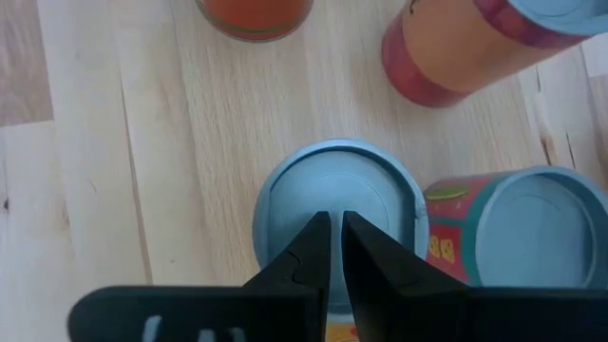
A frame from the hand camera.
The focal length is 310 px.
<question>Give me the range from the camera to the surface at (112,200).</question>
<answer>It's roughly 196 millimetres from the lens.</answer>
<question>How far away from the viewer does the surface at (161,103) sit?</question>
<answer>204 millimetres from the camera.</answer>
<question>depth from camera for the surface at (224,276)</question>
<answer>It's 199 millimetres away.</answer>
<question>What's the as-the-crow-flies distance from the surface at (161,103) to the surface at (472,114)?</question>
<answer>approx 222 millimetres</answer>
<question>Which is farther away in this picture, the surface at (495,224) or the surface at (472,114)?</question>
<answer>The surface at (472,114) is further away.</answer>
<question>Please report the distance between the lens and the surface at (142,226).</question>
<answer>That's 197 millimetres.</answer>
